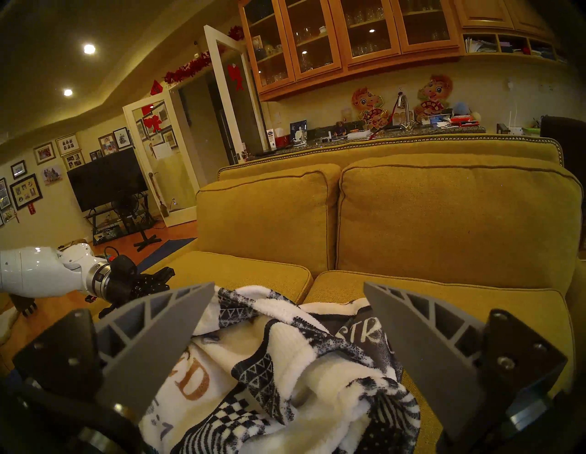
Q1. Tell me the distance from the camera to the point at (234, 67).
(A) 3.66 metres
(B) 1.96 metres
(C) 1.05 metres
A1. (B) 1.96 metres

Q2. Tell me the distance from the camera to the point at (290, 315).
(A) 0.12 metres
(B) 0.03 metres
(C) 0.25 metres
(D) 0.06 metres
A2. (C) 0.25 metres

Q3. Tell me the distance from the camera to the point at (418, 97).
(A) 0.77 metres
(B) 1.64 metres
(C) 0.36 metres
A3. (B) 1.64 metres

Q4. Tell me the distance from the camera to the point at (188, 363).
(A) 0.08 metres
(B) 0.26 metres
(C) 0.15 metres
A4. (B) 0.26 metres

Q5. Tell me the distance from the camera to the point at (243, 7).
(A) 0.40 metres
(B) 1.05 metres
(C) 0.65 metres
(D) 1.71 metres
A5. (D) 1.71 metres

Q6. Tell me the distance from the camera to the point at (456, 71).
(A) 2.48 metres
(B) 0.79 metres
(C) 1.40 metres
(D) 4.41 metres
A6. (C) 1.40 metres

